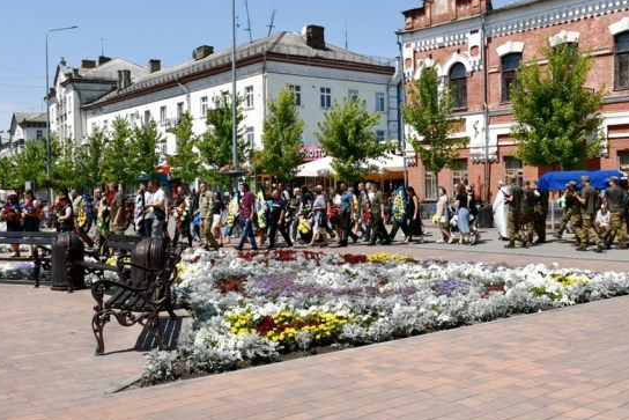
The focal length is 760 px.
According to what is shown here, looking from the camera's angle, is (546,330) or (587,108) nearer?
(546,330)

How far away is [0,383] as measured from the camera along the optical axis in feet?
20.8

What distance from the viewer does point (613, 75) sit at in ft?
92.8

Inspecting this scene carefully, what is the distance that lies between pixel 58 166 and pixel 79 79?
17270mm

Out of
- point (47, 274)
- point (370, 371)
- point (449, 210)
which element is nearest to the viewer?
point (370, 371)

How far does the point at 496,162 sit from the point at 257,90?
18.3 metres

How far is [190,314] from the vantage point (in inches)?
383

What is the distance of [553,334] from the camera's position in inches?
317

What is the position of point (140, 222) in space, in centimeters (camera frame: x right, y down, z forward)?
(-428, 31, 1866)

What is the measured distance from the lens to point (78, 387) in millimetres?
6223

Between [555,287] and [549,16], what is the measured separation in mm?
22735

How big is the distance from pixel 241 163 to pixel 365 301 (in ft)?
103

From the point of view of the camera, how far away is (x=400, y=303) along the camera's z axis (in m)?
9.12

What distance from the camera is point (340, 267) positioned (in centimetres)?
1281

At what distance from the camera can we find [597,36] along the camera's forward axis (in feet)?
94.2

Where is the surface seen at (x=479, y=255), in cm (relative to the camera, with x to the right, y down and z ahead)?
(388, 106, 1802)

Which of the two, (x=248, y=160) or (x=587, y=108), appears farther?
(x=248, y=160)

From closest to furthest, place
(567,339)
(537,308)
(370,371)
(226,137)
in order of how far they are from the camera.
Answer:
(370,371), (567,339), (537,308), (226,137)

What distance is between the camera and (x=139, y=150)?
51479 mm

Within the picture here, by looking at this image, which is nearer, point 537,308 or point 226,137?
point 537,308

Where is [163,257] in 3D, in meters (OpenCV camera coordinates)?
(-1.68, 0.53, 8.46)

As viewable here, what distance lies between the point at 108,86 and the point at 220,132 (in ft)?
135

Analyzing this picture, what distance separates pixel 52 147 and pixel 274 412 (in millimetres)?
61309
